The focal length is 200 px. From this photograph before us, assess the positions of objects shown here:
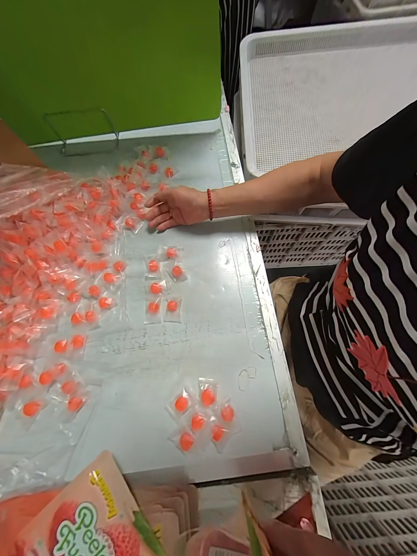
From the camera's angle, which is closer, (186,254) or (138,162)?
(186,254)

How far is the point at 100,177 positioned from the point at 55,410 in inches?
18.28

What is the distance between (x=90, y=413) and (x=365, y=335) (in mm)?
428

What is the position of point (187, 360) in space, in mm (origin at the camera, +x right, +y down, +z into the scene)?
(-38, 148, 362)

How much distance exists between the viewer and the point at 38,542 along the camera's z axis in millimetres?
263

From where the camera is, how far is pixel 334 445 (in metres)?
0.392

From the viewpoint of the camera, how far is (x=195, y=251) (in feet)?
1.408

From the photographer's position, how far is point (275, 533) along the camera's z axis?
20.1 cm

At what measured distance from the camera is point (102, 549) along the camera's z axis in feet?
0.832

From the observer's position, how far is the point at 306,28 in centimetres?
69.9

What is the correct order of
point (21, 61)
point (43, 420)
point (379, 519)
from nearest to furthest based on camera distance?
point (43, 420) → point (21, 61) → point (379, 519)

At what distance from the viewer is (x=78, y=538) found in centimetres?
25.8

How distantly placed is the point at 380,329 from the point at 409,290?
1.96 inches

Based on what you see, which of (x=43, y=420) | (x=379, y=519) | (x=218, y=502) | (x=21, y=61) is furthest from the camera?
(x=379, y=519)

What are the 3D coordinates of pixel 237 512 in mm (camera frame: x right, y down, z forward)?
(43, 347, 298)

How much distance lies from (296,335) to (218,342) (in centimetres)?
14.6

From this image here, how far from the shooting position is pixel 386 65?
2.309 feet

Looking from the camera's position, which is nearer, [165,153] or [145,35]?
[145,35]

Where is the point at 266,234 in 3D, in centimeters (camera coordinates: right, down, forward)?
(23.0, -17.4, 80.5)

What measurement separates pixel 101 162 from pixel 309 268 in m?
1.092

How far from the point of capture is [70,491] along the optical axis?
277 millimetres

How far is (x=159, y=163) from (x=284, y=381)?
22.10 inches

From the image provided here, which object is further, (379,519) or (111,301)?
(379,519)
